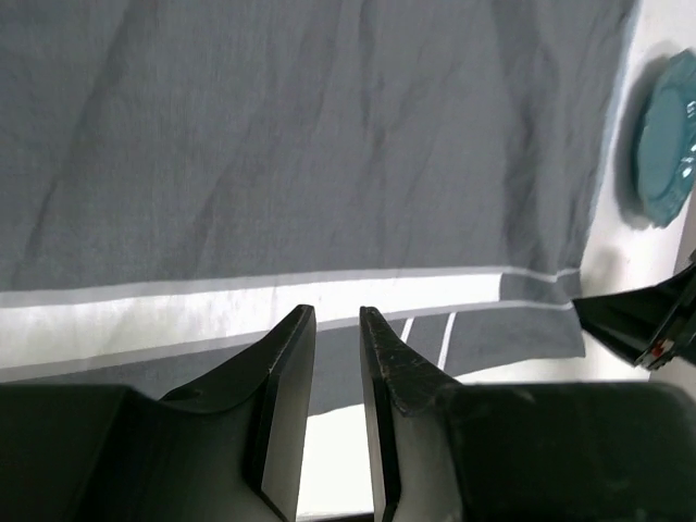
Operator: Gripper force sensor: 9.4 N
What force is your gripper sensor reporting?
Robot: My gripper force sensor reports 9.4 N.
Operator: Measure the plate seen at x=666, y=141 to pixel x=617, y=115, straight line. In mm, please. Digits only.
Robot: 119
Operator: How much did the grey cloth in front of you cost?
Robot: I can't tell the cloth's price from this photo.
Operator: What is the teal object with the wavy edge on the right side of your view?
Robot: A plate or shallow dish
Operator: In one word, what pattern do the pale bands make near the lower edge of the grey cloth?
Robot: Stripes
